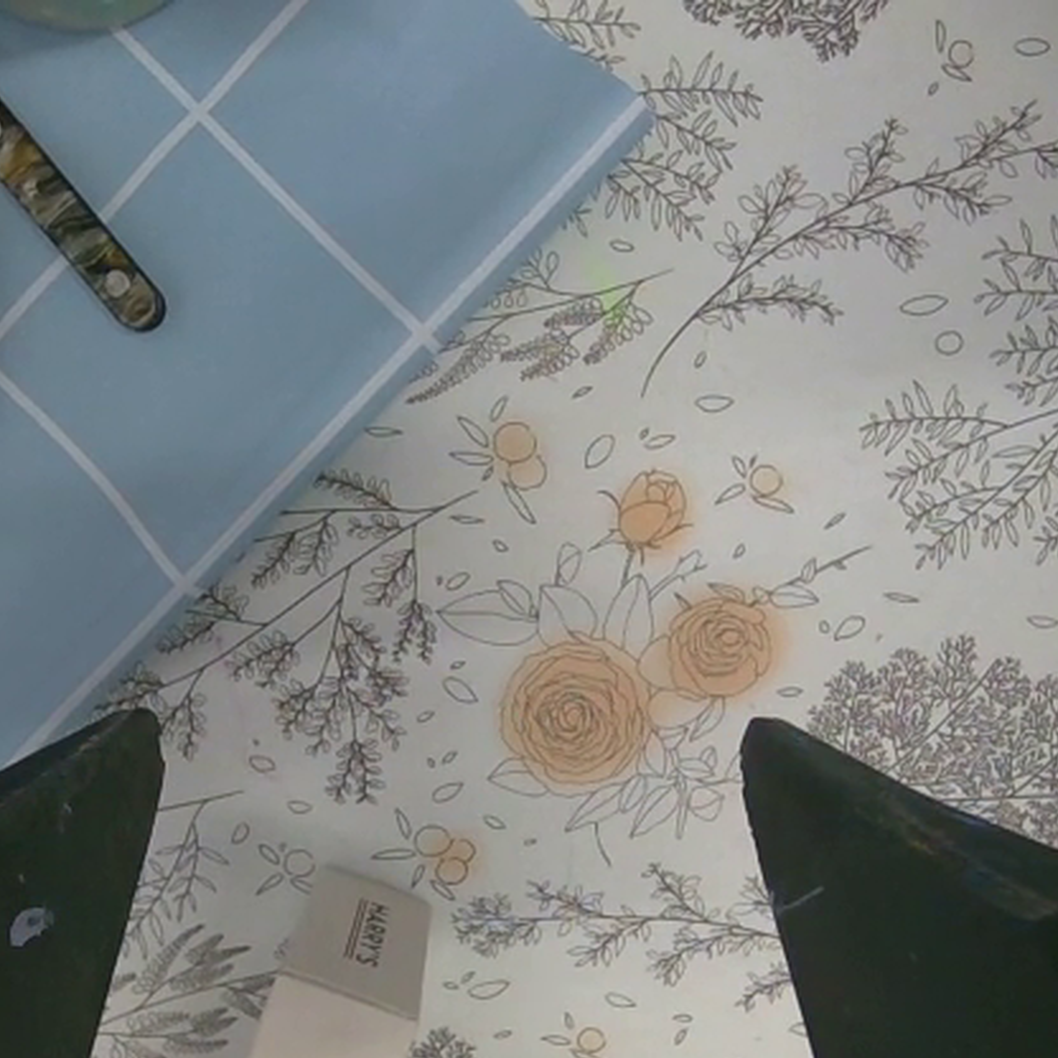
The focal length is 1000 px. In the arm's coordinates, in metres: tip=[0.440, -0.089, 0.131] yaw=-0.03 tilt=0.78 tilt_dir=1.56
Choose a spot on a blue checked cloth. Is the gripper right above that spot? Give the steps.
Blue checked cloth: pixel (329, 171)
Where the gripper would land: (460, 646)
Gap right in the image: about -0.032 m
Gap up in the image: about 0.116 m
Image right, in the arm's axes = (cos(yaw), sin(yaw)) = (cos(-0.03), sin(-0.03)) = (1.000, -0.030)
Image up, in the arm's axes = (-sin(yaw), cos(yaw)) = (0.030, 1.000)
Move = gap right * image right + gap up * image up = -0.032 * (1.000, -0.030) + 0.116 * (0.030, 1.000) = (-0.029, 0.117) m
New position = tip + move = (0.440, -0.089) + (-0.029, 0.117) = (0.411, 0.028) m
Distance to move = sqrt((-0.029)^2 + 0.117^2) = 0.121 m
Lined up (within 0.02 m)? 0.121 >= 0.02, so no
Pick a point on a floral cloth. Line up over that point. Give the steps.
Floral cloth: pixel (871, 431)
Where the gripper would land: (460, 646)
Gap right in the image: about 0.102 m
Gap up in the image: about 0.056 m
Image right, in the arm's axes = (cos(yaw), sin(yaw)) = (cos(-0.03), sin(-0.03)) = (1.000, -0.030)
Image up, in the arm's axes = (-sin(yaw), cos(yaw)) = (0.030, 1.000)
Move = gap right * image right + gap up * image up = 0.102 * (1.000, -0.030) + 0.056 * (0.030, 1.000) = (0.104, 0.053) m
New position = tip + move = (0.440, -0.089) + (0.104, 0.053) = (0.544, -0.036) m
Distance to move = sqrt(0.104^2 + 0.053^2) = 0.117 m
Lined up already (within 0.02 m)? 0.117 >= 0.02, so no
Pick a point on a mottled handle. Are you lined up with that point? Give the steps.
Mottled handle: pixel (130, 298)
Where the gripper would land: (460, 646)
Gap right in the image: about -0.081 m
Gap up in the image: about 0.086 m
Image right, in the arm's axes = (cos(yaw), sin(yaw)) = (cos(-0.03), sin(-0.03)) = (1.000, -0.030)
Image up, in the arm's axes = (-sin(yaw), cos(yaw)) = (0.030, 1.000)
Move = gap right * image right + gap up * image up = -0.081 * (1.000, -0.030) + 0.086 * (0.030, 1.000) = (-0.078, 0.088) m
New position = tip + move = (0.440, -0.089) + (-0.078, 0.088) = (0.362, -0.001) m
Distance to move = sqrt((-0.078)^2 + 0.088^2) = 0.118 m
Lined up (within 0.02 m)? 0.118 >= 0.02, so no
